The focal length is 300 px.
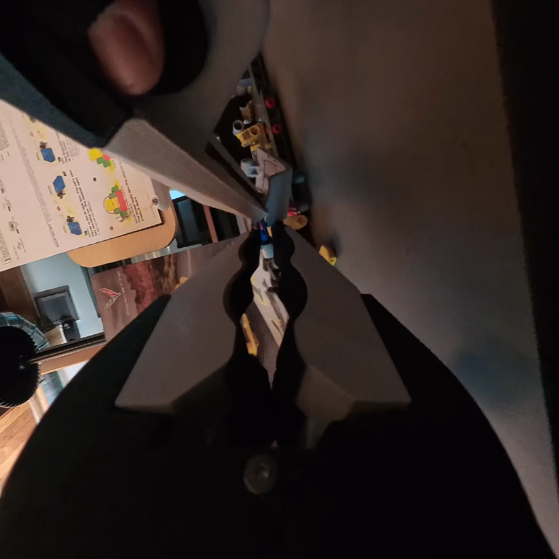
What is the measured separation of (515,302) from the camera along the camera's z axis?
67 mm

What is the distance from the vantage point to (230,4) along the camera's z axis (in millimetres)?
71

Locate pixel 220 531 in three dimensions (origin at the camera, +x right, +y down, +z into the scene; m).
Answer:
(-0.009, 0.037, 0.044)

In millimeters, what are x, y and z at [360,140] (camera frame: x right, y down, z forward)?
(29, -50, 105)

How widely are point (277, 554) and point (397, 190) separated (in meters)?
0.092

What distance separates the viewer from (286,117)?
172 mm

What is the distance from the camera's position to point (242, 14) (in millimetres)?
74

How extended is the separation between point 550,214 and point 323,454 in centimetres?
5.0

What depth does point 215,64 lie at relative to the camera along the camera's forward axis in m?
0.079

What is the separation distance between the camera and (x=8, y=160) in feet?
1.700

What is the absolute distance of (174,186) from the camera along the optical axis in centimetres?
9.8

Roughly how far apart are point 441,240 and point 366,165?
0.040 metres

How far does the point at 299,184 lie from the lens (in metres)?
0.182

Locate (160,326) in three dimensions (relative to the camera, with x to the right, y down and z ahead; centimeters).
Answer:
(-3.4, 1.3, 8.3)

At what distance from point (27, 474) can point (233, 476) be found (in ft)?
0.122

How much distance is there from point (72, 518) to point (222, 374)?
3.4cm

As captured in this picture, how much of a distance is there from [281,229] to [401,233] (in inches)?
1.90

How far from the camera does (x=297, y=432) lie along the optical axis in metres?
0.082
